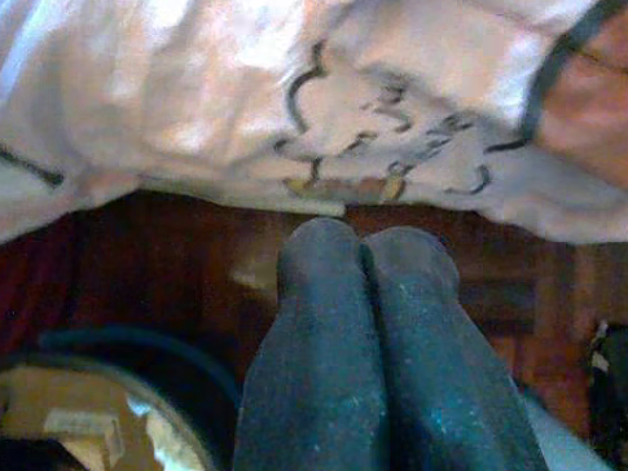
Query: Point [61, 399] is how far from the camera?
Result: About 19.3 in.
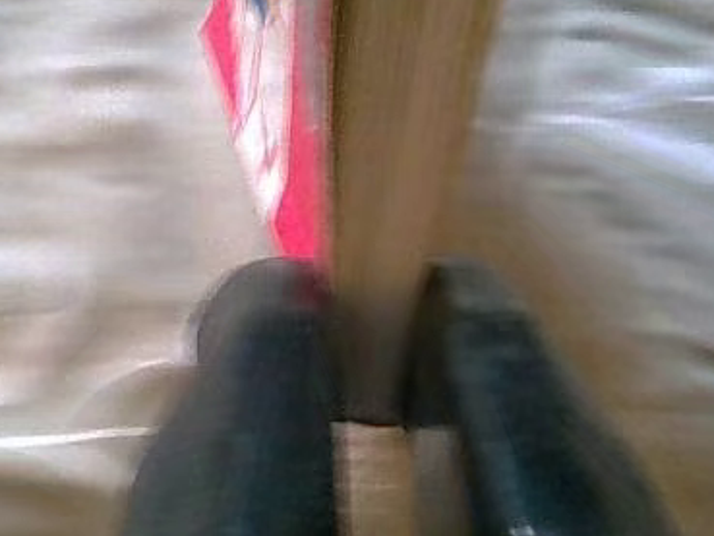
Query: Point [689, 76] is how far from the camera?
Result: About 11.8 in.
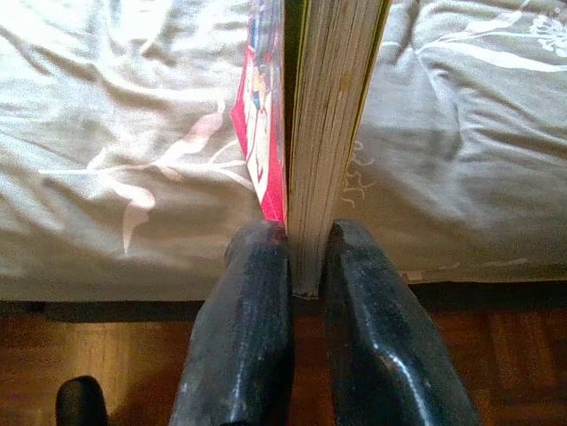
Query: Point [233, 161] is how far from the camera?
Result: About 11.1 in.
